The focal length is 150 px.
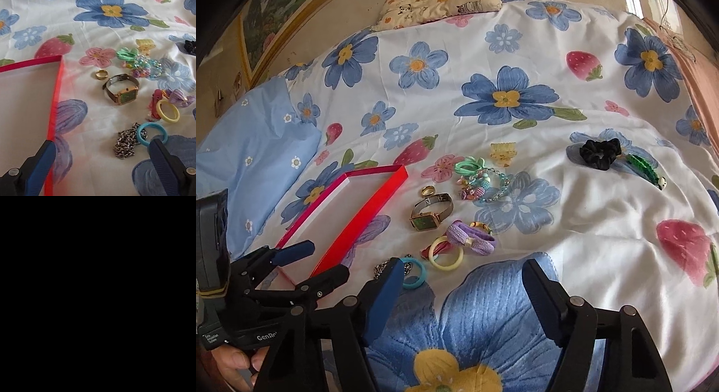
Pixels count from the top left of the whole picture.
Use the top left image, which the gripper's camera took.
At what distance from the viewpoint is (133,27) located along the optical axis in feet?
1.409

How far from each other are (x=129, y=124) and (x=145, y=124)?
23 millimetres

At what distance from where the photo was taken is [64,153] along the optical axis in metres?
0.171

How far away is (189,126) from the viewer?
0.562 feet

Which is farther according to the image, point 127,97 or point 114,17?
point 114,17

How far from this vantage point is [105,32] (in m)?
0.390

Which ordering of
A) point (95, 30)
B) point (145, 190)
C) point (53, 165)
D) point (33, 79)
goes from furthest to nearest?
1. point (95, 30)
2. point (33, 79)
3. point (53, 165)
4. point (145, 190)

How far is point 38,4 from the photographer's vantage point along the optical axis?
1.457 ft

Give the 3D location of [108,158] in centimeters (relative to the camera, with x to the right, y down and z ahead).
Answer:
(1.2, 7.1, 16.3)

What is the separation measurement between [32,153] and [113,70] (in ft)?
0.678

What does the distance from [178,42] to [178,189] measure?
418 millimetres

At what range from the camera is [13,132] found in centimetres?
19.7

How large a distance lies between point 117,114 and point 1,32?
501mm

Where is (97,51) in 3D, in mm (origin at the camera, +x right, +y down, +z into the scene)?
(-3, -108, 336)

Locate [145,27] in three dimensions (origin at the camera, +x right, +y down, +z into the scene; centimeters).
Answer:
(15.5, -23.1, 43.3)

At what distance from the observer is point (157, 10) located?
52.5 centimetres

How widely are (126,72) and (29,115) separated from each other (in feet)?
0.631

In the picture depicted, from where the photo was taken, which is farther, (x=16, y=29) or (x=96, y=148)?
(x=16, y=29)

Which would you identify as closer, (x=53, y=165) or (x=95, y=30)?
(x=53, y=165)

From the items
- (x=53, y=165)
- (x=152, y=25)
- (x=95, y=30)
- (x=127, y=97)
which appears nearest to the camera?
(x=53, y=165)

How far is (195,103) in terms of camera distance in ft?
0.690

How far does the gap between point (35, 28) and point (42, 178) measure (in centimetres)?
47.1

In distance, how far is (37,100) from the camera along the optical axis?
242 millimetres
